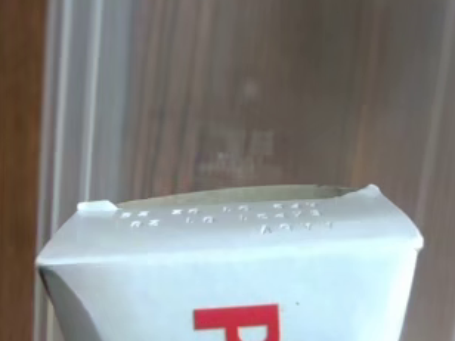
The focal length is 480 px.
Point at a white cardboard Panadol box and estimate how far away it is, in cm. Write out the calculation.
Location: (231, 291)
Opposite edges: (58, 316), (402, 316)
Apparent size = 402 − 58 = 344 px
True size ≈ 4.9 cm
Depth = focal length × true size ÷ apparent size = 480 × 4.9 ÷ 344 = 6.8 cm
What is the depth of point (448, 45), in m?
0.242
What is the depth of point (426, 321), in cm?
26.2
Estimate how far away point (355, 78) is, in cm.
23.9
